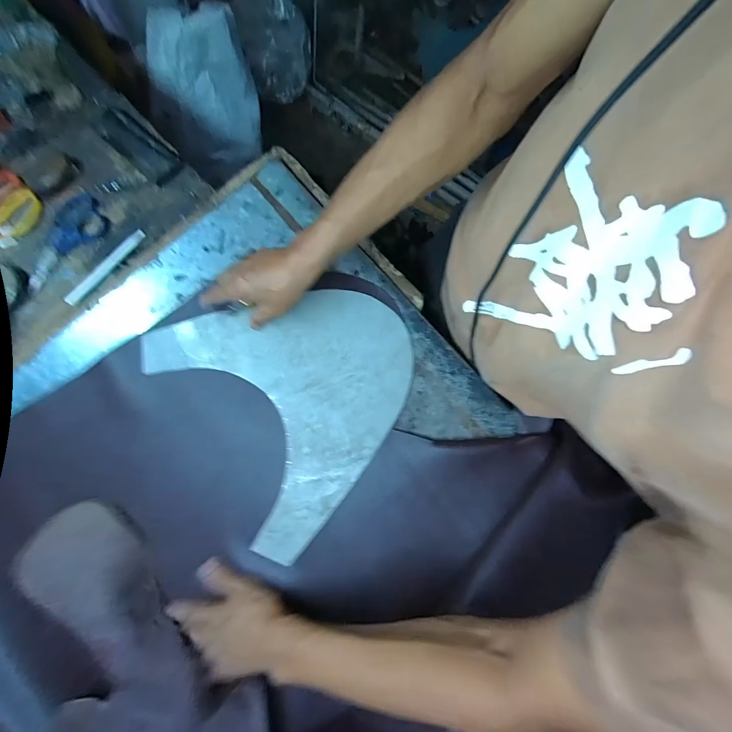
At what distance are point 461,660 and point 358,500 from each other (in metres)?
0.202

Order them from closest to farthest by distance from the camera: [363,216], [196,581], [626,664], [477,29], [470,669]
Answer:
1. [626,664]
2. [470,669]
3. [363,216]
4. [196,581]
5. [477,29]

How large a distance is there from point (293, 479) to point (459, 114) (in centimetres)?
42.8

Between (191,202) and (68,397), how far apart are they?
322 mm

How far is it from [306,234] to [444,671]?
414 millimetres

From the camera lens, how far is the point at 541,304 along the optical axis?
28.3cm

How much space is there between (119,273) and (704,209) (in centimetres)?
61.3

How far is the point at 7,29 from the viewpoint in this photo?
0.583 m

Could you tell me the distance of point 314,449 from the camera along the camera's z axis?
18.14 inches

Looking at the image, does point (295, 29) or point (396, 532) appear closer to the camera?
point (396, 532)

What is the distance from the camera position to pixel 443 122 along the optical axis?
312 millimetres

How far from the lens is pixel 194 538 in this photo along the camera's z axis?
17.34 inches

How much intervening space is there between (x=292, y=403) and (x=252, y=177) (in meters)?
0.328

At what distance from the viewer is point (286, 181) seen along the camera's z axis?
1.653 feet

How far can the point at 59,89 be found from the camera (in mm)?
575

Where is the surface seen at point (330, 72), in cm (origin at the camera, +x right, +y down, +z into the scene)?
(-14.5, -119.0, 143.7)

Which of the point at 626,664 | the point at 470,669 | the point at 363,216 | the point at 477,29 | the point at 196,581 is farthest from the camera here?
the point at 477,29

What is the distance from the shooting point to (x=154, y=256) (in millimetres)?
495

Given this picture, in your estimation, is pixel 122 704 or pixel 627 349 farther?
pixel 122 704

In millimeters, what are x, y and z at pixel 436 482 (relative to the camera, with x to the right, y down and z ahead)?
(90, 149, 453)

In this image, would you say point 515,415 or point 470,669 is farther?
point 515,415

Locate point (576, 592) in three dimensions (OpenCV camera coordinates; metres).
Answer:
(0.227, 0.245, 0.382)

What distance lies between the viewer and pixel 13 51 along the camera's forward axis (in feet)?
1.903
